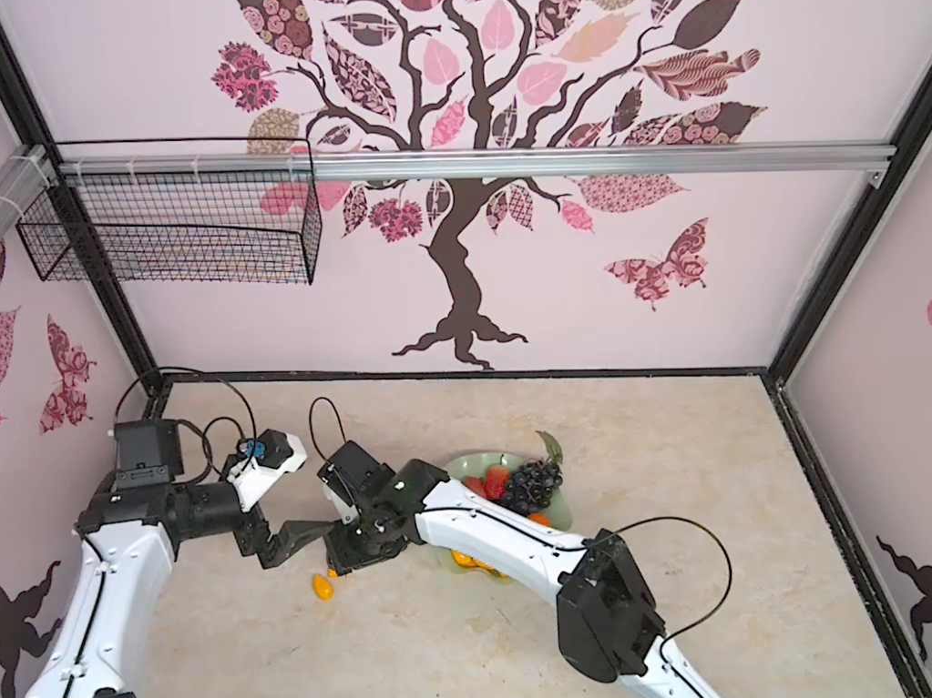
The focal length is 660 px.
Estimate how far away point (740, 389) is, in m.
1.217
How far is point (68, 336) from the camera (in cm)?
100.1
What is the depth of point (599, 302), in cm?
117.1
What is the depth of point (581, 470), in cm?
110.2
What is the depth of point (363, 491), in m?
0.762
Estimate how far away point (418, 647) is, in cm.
91.4
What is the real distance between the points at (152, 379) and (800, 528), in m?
1.139
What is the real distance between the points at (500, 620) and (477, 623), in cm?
3.3
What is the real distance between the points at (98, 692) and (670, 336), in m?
1.092
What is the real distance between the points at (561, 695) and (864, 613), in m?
0.458
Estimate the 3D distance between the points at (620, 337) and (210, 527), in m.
0.842
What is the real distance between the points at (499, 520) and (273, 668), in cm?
42.9
